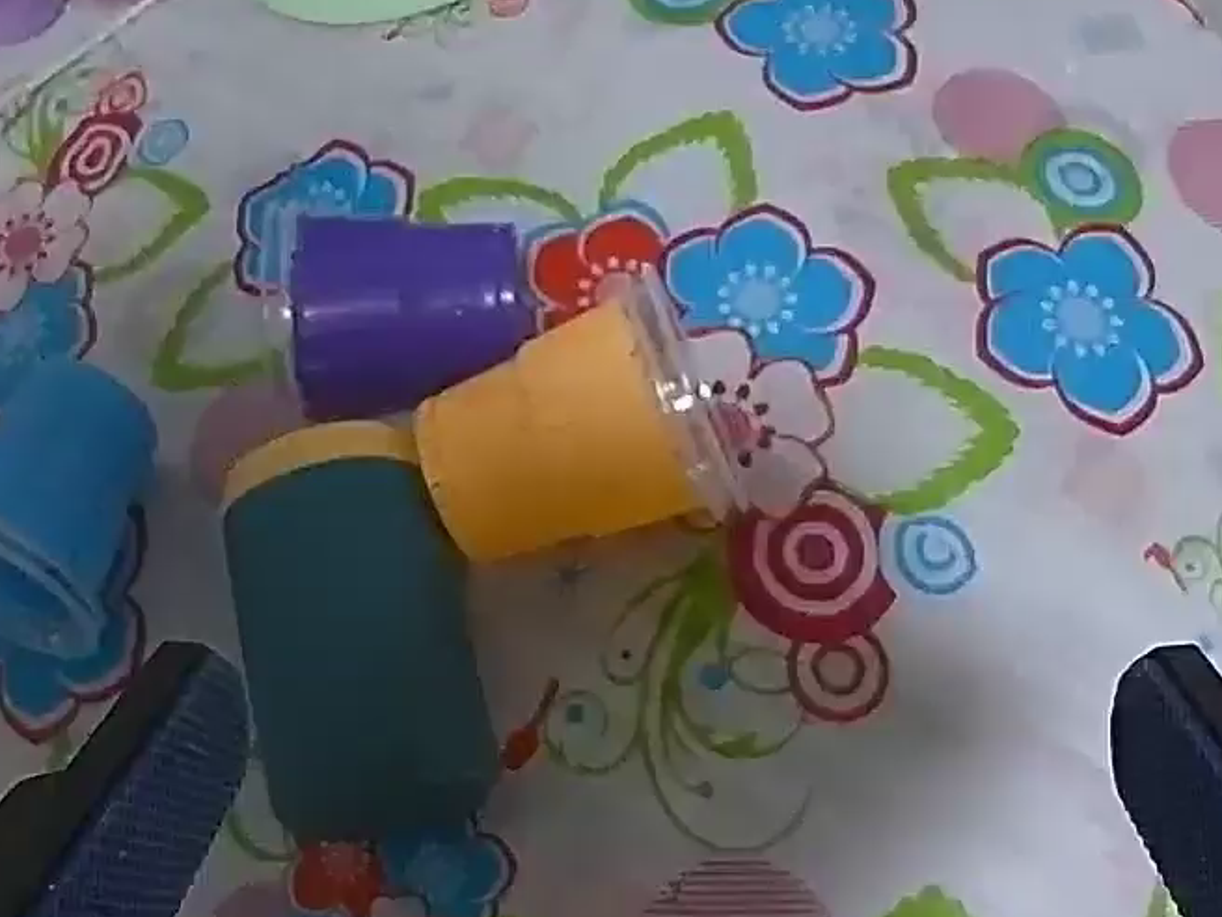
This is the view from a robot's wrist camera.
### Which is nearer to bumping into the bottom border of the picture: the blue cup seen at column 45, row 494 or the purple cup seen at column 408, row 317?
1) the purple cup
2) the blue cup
2

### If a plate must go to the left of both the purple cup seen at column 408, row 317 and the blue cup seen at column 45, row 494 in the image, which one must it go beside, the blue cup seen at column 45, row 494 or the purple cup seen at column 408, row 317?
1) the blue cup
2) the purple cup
1

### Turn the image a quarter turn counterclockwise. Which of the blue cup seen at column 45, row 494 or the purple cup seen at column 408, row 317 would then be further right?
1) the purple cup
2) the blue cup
2

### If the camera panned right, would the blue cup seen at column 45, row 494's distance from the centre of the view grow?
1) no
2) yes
2

